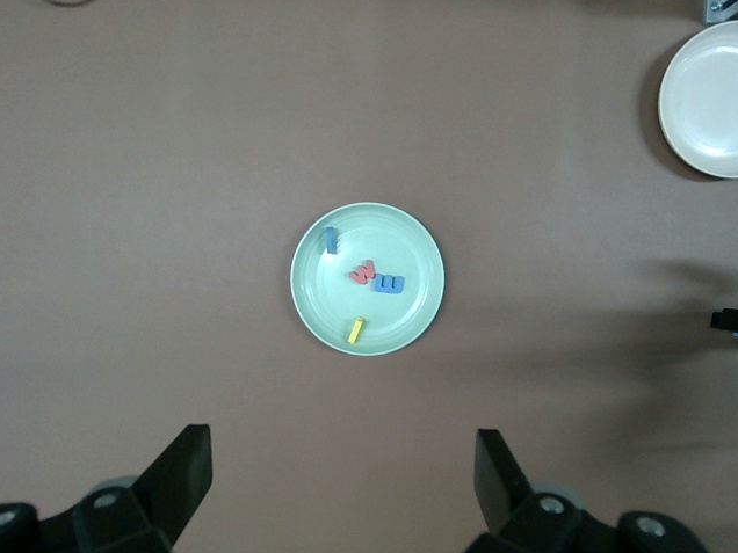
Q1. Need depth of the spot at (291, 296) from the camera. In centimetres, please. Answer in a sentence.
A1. The spot at (291, 296) has a depth from the camera of 61.2 cm.

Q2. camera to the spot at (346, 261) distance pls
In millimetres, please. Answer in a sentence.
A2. The spot at (346, 261) is at a depth of 602 mm.

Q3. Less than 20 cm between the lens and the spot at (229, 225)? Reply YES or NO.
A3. NO.

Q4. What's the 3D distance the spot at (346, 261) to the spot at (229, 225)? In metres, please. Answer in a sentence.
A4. Taking depth into account, the spot at (346, 261) and the spot at (229, 225) are 0.165 m apart.

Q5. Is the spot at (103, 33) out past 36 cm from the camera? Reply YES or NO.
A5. YES.

